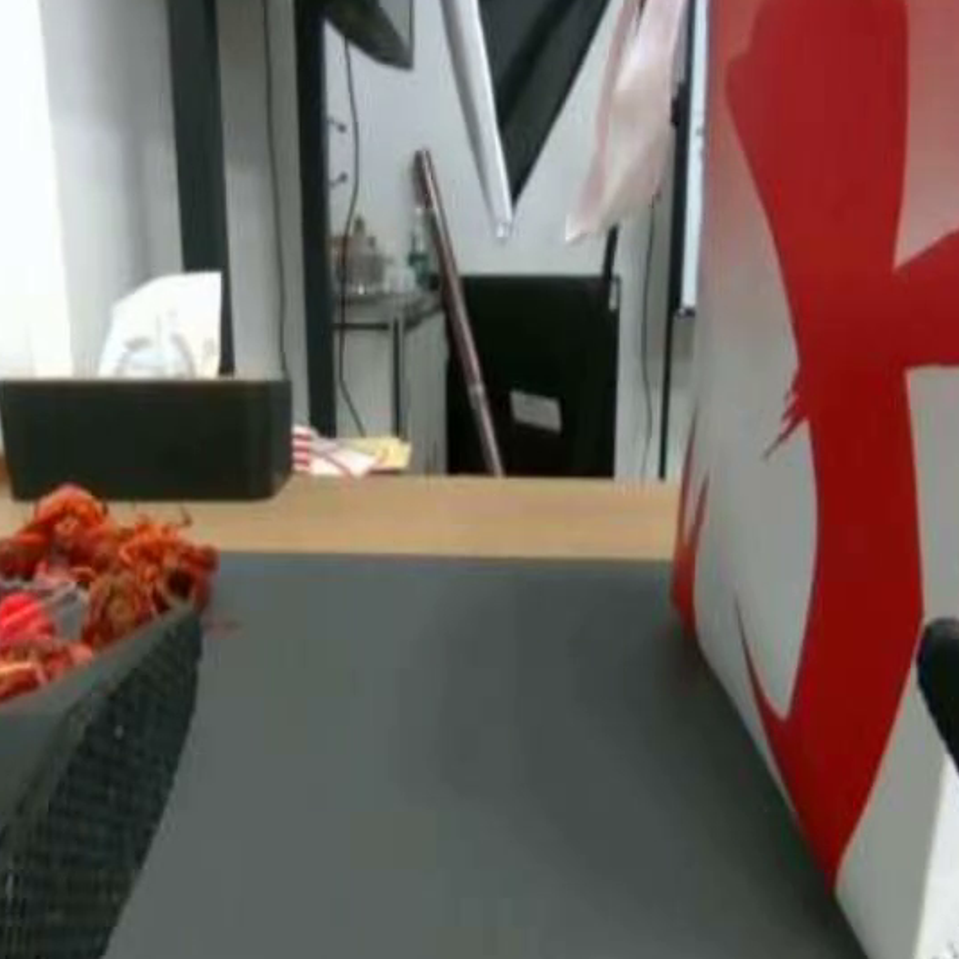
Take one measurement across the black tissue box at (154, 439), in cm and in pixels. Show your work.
True size: about 24.4 cm
Edge pixels: (2, 439), (290, 439)
Apparent size = 290 - 2 = 288 px
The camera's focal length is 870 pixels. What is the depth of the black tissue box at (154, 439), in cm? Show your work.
Depth = focal length * true size / apparent size = 870 * 24.4 / 288 = 73.7 cm
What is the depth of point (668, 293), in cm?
257.1
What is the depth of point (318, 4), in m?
1.205
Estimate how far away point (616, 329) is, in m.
2.661
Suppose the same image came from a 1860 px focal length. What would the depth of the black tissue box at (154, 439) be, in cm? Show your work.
Depth = focal length * true size / apparent size = 1860 * 24.4 / 288 = 157.6 cm
